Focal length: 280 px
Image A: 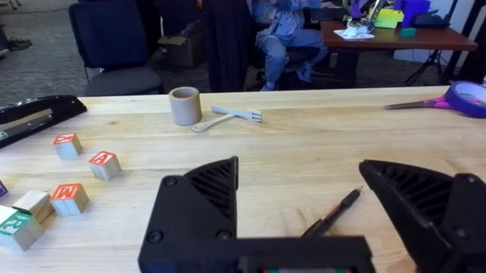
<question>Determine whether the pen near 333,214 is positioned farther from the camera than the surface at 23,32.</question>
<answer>no</answer>
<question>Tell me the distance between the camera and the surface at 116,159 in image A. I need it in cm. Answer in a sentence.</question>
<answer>The camera is 40.9 centimeters from the surface at 116,159 in image A.</answer>
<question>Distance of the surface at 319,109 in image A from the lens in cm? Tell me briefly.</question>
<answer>Around 54.8 centimeters.</answer>
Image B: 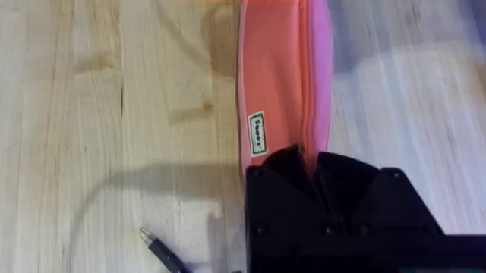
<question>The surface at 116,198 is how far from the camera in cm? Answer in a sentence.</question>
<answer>The surface at 116,198 sits about 25.6 centimeters away.</answer>
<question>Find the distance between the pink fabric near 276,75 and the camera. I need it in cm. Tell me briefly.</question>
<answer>Looks like 20.6 centimeters.</answer>
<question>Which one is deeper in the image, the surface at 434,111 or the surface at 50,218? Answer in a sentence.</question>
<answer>The surface at 434,111 sits farther back.</answer>
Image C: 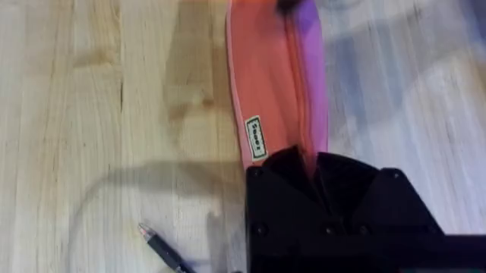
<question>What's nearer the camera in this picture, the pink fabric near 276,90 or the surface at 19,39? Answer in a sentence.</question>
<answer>That's the pink fabric near 276,90.</answer>
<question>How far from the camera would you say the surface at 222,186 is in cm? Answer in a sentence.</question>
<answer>I'd say 26.5 centimeters.</answer>
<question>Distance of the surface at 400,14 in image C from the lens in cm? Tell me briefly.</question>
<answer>32.6 centimeters from the camera.</answer>
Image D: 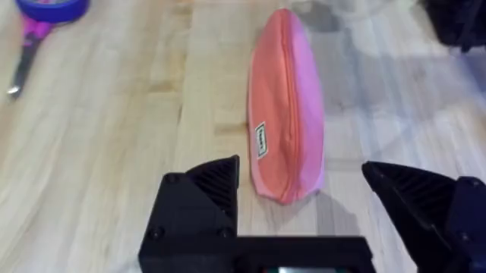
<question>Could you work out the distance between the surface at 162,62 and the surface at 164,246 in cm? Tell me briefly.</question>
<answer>Estimated: 30.6 centimeters.</answer>
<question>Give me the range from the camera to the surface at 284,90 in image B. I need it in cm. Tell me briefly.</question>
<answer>Roughly 20.2 centimeters.</answer>
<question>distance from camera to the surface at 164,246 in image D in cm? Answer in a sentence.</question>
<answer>Its depth is about 11.4 centimeters.</answer>
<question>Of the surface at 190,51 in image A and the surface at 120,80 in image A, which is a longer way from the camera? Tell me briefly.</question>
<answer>Probably the surface at 190,51 in image A.</answer>
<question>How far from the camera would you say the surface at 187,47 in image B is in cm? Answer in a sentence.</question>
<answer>It's about 29.4 centimeters away.</answer>
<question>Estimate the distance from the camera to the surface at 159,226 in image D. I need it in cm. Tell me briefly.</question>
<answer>Approximately 12.4 centimeters.</answer>
